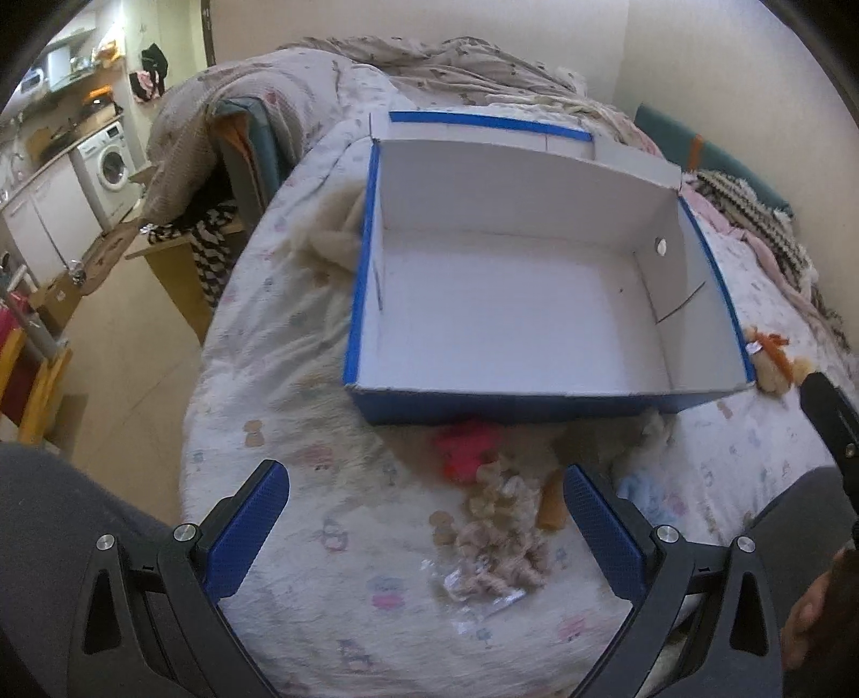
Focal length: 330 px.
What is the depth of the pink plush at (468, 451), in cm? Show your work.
Physical span ≈ 4.3 cm
Edges: (444, 460), (498, 442)
Apparent span = √((498 − 444)² + (460 − 442)²) = 57 px
Depth = focal length × physical span ÷ apparent span = 330 × 4.3 ÷ 57 = 24.9 cm
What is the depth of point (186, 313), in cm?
80.2
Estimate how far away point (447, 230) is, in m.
0.352
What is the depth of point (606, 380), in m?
0.298
